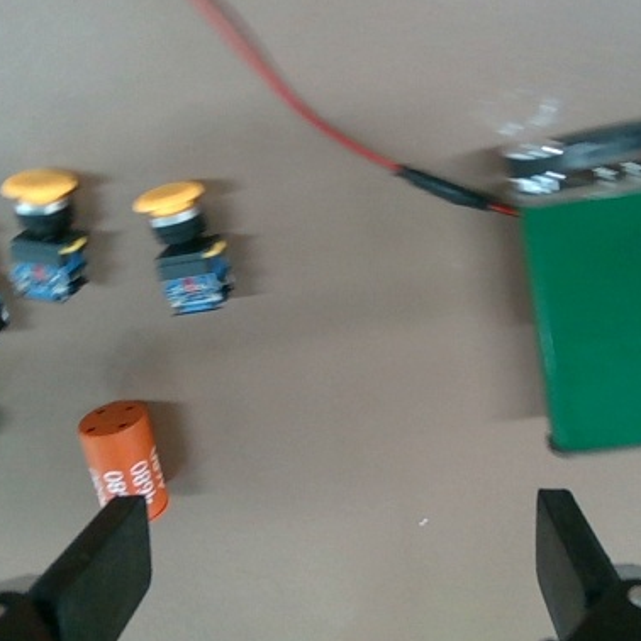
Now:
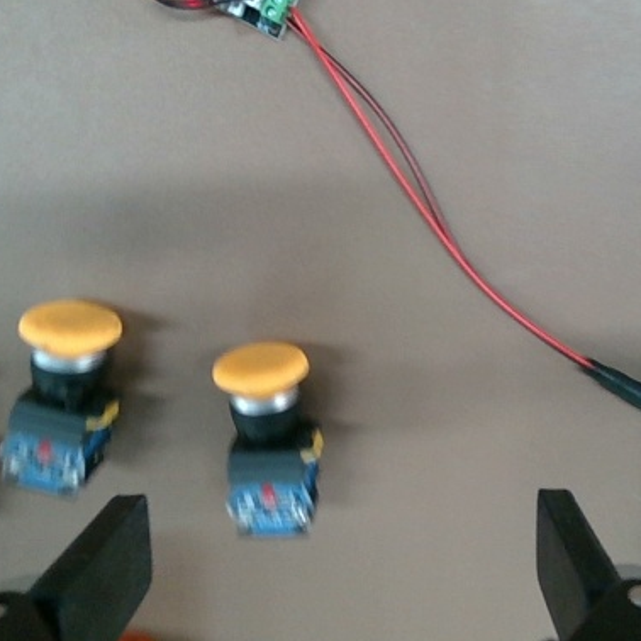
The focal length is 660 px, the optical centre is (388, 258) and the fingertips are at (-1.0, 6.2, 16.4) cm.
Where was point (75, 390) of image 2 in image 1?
[48, 227]
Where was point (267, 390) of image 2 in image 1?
[171, 209]
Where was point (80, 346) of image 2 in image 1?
[45, 196]
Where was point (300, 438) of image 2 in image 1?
[205, 242]
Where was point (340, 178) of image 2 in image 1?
[200, 57]
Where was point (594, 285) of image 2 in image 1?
[393, 110]
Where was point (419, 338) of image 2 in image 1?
[278, 165]
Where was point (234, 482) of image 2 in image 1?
[166, 279]
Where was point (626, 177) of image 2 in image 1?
[402, 26]
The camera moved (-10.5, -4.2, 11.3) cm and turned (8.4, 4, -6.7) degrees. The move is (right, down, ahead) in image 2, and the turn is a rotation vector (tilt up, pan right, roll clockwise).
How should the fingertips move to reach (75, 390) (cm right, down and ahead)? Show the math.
Match in image 1: (48, 227)
Lens distortion: small
Without the rotation = (48, 227) rotated by (-8.4, -4, 6.7) degrees = (-12, 281)
Shift in y = 281 - 390 = -109 px
Pixels from centre = 281 - 258 = 23 px
Depth = (focal length * move down - pixels from centre * move ahead) / shift = (660 * (-4.2) - 23 * 11.3) / (-109) = (-2772 - 259.9) / (-109) = -3031.9 / (-109) = 27.8 cm
Right of the camera = (x - centre x) * depth / focal length = (75 - 388) * 27.8 / 660 = -13.2 cm
Down from the camera = (y - centre y) * depth / focal length = (390 - 258) * 27.8 / 660 = 5.6 cm
Offset = (right, down, depth) - fingertips = (-13.2, 5.6, 27.8) - (-1.0, 6.2, 16.4) = (-12.2, -0.6, 11.4) cm
Would closing now pinch that exact spot? no
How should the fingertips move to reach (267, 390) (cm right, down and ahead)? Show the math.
Match in image 1: (171, 209)
Lens distortion: small
Without the rotation = (171, 209) rotated by (-8.4, -4, 6.7) degrees = (121, 277)
Shift in x = 121 - 267 = -146 px
Pixels from centre = 121 - 388 = -267 px
Depth = (focal length * move right - pixels from centre * move ahead) / shift = (660 * (-10.5) - (-267) * 11.3) / (-146) = (-6930 - (-3017.1)) / (-146) = -3912.9 / (-146) = 26.8 cm
Right of the camera = (x - centre x) * depth / focal length = (267 - 388) * 26.8 / 660 = -4.9 cm
Down from the camera = (y - centre y) * depth / focal length = (390 - 258) * 26.8 / 660 = 5.4 cm
Offset = (right, down, depth) - fingertips = (-4.9, 5.4, 26.8) - (-1.0, 6.2, 16.4) = (-3.9, -0.8, 10.4) cm
Would closing now pinch that exact spot? no
